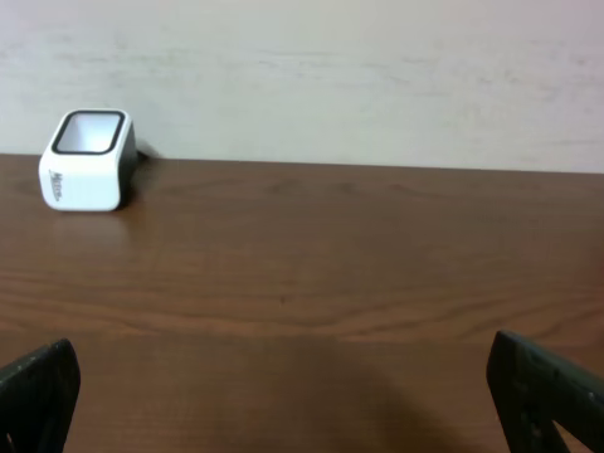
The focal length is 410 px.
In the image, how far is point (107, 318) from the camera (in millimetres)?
319

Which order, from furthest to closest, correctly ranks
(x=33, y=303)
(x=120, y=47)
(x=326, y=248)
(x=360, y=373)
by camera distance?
(x=120, y=47), (x=326, y=248), (x=33, y=303), (x=360, y=373)

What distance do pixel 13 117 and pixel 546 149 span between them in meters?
0.771

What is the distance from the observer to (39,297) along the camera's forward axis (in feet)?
1.091

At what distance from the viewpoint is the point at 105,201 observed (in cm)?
44.6

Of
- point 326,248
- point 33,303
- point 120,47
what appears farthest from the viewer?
point 120,47

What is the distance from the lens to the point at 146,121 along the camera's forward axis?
0.563 metres

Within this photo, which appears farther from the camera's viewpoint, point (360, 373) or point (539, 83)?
point (539, 83)

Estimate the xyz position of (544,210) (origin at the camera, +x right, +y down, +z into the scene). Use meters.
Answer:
(0.302, -0.020, 0.527)

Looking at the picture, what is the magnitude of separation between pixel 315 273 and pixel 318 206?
0.131 meters

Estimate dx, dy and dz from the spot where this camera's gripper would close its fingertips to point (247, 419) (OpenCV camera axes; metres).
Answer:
(-0.028, 0.088, 0.162)

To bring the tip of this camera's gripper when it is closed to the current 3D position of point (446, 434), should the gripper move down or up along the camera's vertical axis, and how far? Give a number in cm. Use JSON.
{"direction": "down", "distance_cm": 9.5}

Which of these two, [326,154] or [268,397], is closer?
[268,397]

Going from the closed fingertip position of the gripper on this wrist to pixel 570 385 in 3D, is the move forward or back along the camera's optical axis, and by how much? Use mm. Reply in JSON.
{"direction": "back", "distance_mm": 24}

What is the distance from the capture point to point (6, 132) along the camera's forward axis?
1.834 ft

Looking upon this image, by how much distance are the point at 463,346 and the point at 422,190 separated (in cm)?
27.3

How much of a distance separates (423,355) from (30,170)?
54.3 cm

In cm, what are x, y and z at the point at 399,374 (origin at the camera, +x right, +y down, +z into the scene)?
(6.9, 10.6, 29.6)

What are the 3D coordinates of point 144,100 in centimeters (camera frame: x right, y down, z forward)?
(-21.7, -17.4, 54.7)

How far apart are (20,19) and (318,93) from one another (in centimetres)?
39.1

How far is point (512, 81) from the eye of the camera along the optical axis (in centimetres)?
56.3

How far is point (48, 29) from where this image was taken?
493mm

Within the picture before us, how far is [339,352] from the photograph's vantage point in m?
0.309

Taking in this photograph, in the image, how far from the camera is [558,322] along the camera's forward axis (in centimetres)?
35.4

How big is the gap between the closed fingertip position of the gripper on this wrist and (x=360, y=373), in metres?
0.217

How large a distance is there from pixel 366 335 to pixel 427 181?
0.318 meters

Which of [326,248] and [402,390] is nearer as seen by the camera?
[402,390]
